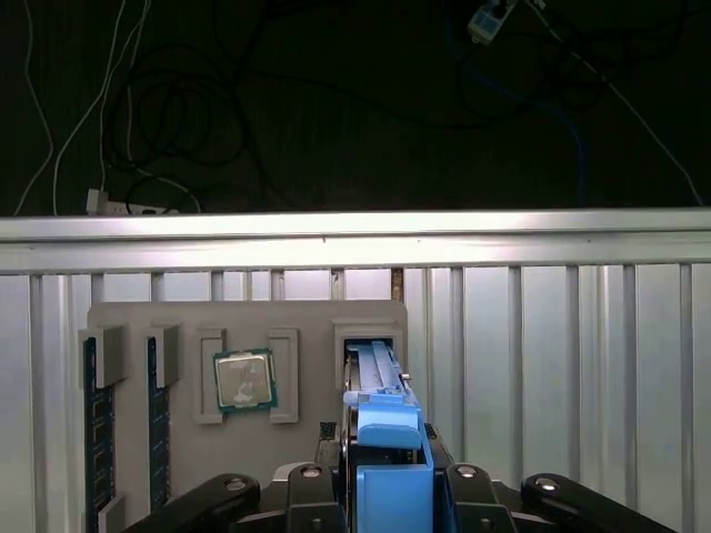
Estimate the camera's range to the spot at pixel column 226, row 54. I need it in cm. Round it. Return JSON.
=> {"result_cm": 111}
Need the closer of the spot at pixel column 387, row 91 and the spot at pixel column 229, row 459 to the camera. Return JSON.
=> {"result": "spot at pixel column 229, row 459"}
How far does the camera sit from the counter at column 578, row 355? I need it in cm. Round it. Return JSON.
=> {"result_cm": 30}
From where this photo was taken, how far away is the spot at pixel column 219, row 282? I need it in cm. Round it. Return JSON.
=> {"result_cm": 29}
